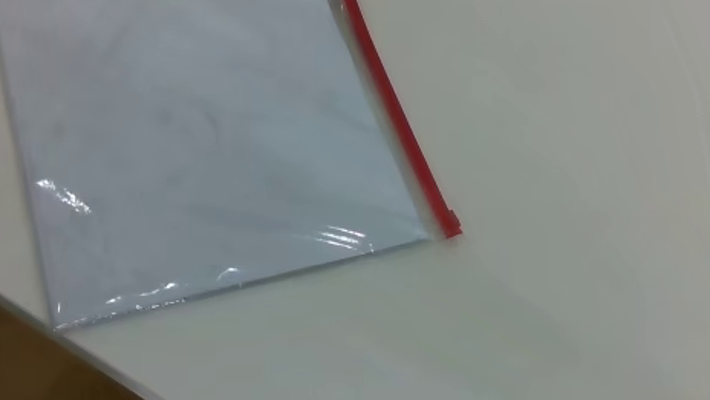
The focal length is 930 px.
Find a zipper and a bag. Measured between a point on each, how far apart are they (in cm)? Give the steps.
Zipper: pixel (378, 88), depth ≈ 60.7 cm
Bag: pixel (196, 112), depth ≈ 58.8 cm
Gap in the image plane ≈ 11.7 cm
Depth gap = 60.7 - 58.8 = 1.9 cm
Distance = √(gap in the image plane² + depth gap²) = √(11.7² + 1.9²) = 11.9 cm
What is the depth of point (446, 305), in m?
0.53
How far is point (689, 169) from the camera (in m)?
0.59
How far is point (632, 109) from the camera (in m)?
0.61
